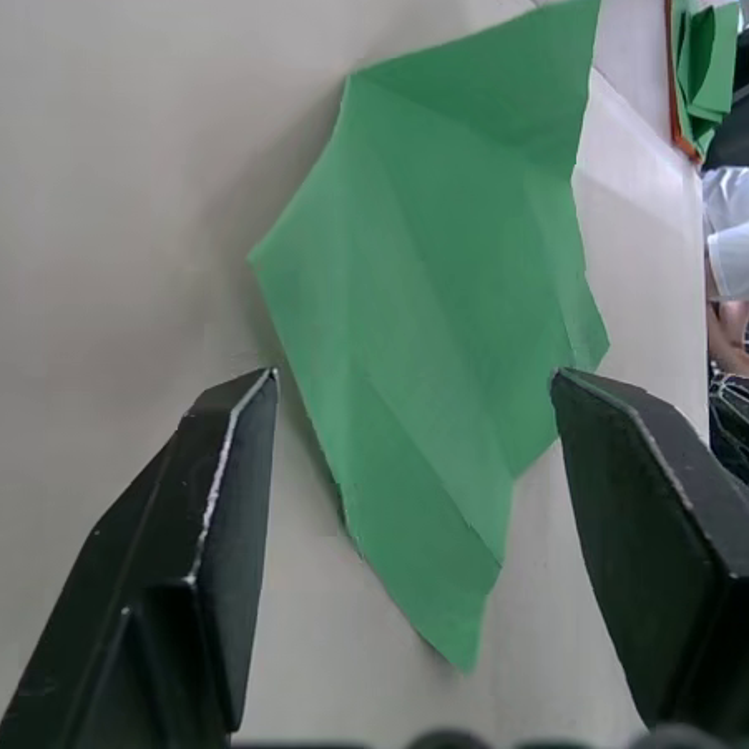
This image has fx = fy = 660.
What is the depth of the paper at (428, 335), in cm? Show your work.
Physical size ≈ 15.8 cm
Edges: (422, 53), (436, 649)
Size in the image = √((436 − 422)² + (649 − 53)²) = 596 px
Depth = focal length × physical size ÷ size in the image = 660 × 15.8 ÷ 596 = 17.5 cm
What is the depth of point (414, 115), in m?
0.178
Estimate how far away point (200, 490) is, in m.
0.066
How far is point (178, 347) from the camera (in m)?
0.118
